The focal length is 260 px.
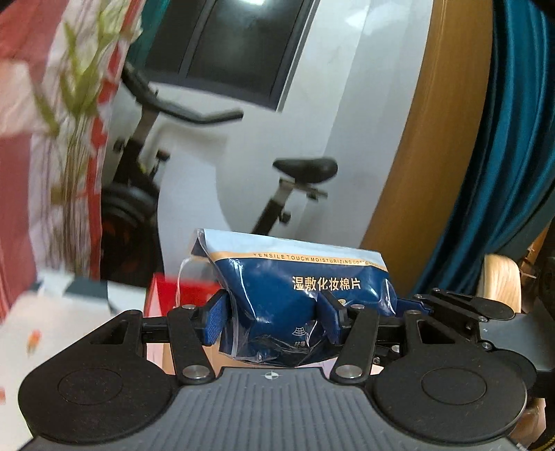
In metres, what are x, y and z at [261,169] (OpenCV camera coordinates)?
(-0.053, -0.312, 1.227)

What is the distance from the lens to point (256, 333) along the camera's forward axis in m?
0.129

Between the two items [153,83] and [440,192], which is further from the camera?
[153,83]

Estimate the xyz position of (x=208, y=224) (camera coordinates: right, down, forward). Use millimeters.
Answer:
(-257, -37, 1022)

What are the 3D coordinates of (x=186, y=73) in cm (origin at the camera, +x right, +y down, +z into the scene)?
(-43.2, -80.9, 107.2)

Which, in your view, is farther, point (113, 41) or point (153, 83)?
point (153, 83)

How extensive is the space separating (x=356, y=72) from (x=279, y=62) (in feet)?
1.325

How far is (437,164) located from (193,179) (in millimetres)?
923

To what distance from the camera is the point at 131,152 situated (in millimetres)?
800

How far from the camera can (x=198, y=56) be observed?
1.053 metres

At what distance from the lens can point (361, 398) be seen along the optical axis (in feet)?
0.164

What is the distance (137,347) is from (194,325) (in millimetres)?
30

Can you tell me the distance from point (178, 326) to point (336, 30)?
1.438m

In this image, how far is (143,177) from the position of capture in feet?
2.788

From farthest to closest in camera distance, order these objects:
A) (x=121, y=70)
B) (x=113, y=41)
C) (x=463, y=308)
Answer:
(x=121, y=70) > (x=113, y=41) > (x=463, y=308)

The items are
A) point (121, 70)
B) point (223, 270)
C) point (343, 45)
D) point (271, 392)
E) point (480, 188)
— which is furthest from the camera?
point (343, 45)

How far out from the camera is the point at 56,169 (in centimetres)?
42.3

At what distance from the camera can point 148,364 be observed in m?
0.058

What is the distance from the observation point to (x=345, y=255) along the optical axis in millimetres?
164

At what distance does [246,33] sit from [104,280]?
4.514 ft

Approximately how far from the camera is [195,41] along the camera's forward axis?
1.008 metres

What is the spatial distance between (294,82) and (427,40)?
66.0 centimetres

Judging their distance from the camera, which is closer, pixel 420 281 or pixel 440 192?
pixel 440 192
